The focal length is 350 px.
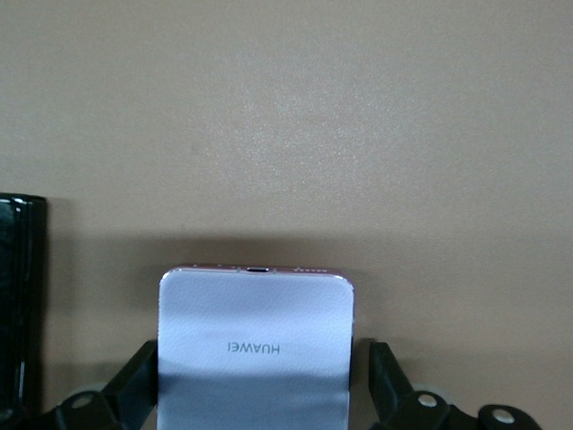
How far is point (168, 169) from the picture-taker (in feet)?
0.46

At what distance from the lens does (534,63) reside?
146mm

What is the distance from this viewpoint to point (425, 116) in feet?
0.48

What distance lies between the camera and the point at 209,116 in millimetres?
141

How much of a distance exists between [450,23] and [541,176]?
7.6 centimetres

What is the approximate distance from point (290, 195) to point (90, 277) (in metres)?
0.09

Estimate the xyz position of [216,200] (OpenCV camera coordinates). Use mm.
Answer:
(-30, -8, 143)

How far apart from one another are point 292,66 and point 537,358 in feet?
0.55

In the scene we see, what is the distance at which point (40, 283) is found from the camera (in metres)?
0.14

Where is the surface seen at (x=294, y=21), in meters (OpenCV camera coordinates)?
(0.002, -0.081, 0.141)

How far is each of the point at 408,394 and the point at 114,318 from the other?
0.12 m

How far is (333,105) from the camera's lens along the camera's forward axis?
0.14 m

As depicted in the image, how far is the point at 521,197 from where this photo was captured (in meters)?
0.15

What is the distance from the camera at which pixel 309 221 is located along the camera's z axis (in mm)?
145

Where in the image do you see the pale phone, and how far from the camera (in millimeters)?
(254, 354), 130 millimeters
